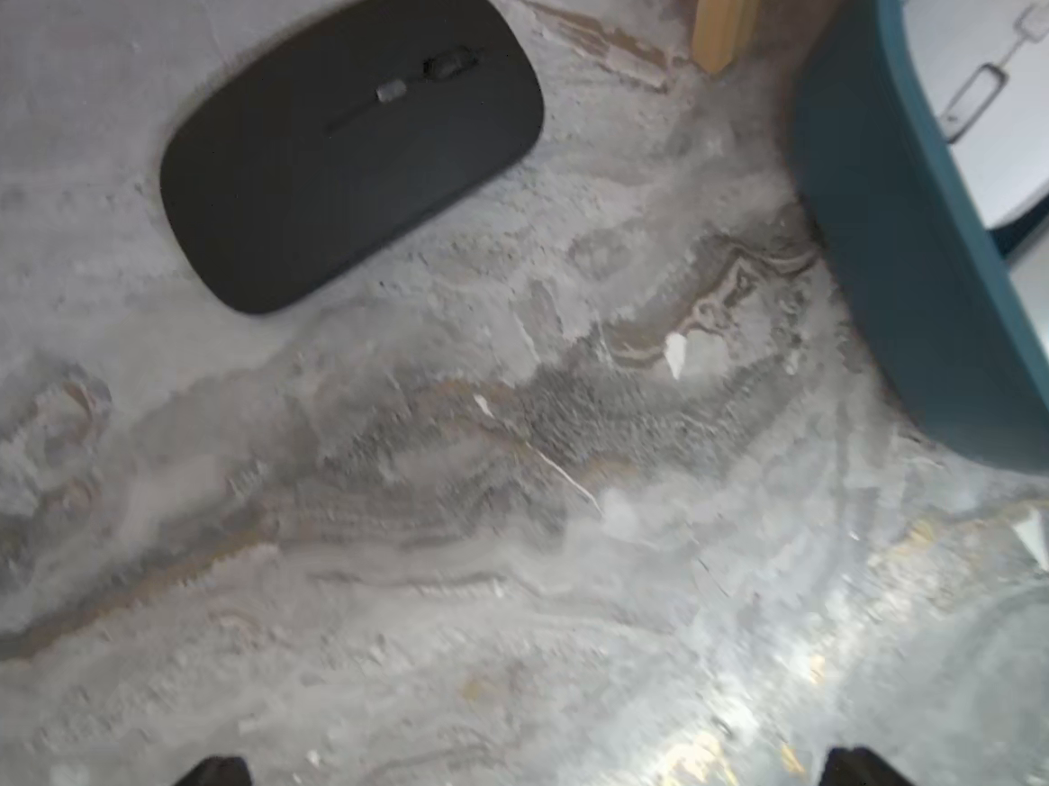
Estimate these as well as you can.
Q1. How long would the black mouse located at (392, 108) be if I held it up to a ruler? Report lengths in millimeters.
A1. around 107 millimeters

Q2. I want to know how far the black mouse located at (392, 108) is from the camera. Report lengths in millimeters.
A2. around 165 millimeters

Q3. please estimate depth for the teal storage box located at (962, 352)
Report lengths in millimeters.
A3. around 144 millimeters

